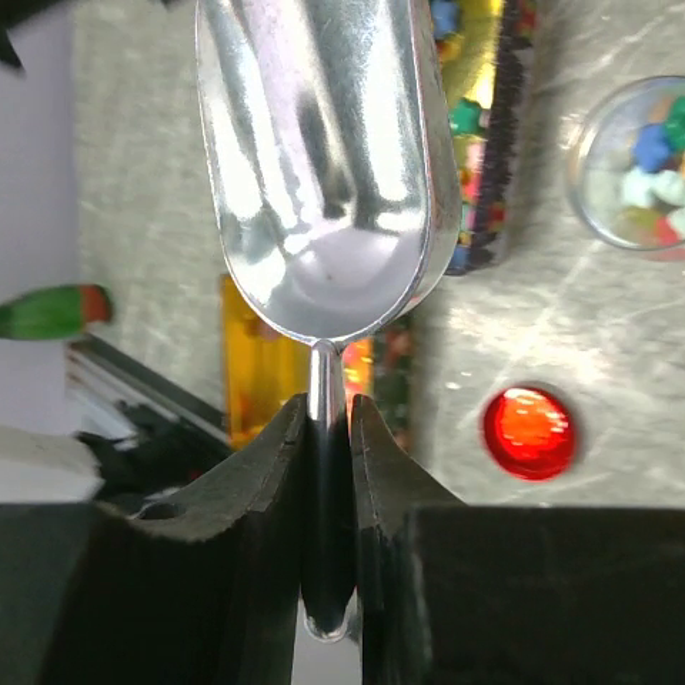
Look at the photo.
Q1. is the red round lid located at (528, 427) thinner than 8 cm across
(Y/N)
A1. Y

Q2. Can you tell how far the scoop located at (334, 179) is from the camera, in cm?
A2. Relative to the camera, the scoop located at (334, 179) sits at a depth of 12.7 cm.

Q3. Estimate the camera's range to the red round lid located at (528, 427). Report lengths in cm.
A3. Measured from the camera, the red round lid located at (528, 427) is 38.0 cm away.

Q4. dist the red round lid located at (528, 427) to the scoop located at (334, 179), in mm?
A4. distance from the red round lid located at (528, 427) to the scoop located at (334, 179) is roughly 298 mm

